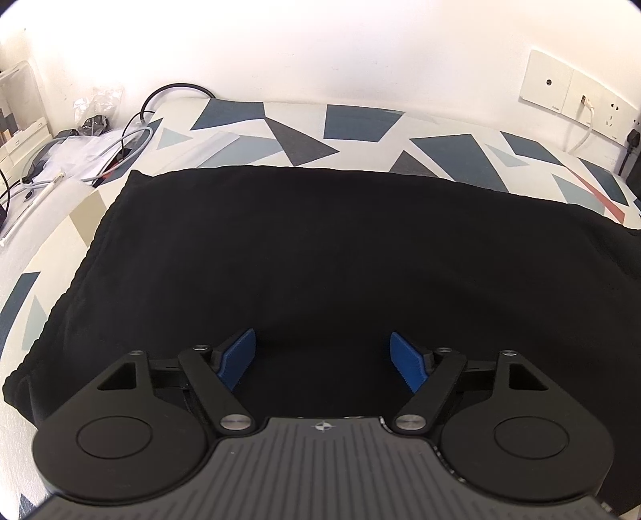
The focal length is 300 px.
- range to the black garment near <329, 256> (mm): 202
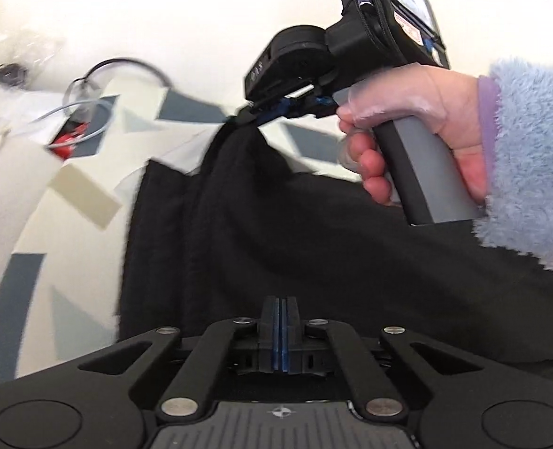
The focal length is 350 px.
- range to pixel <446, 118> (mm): 153
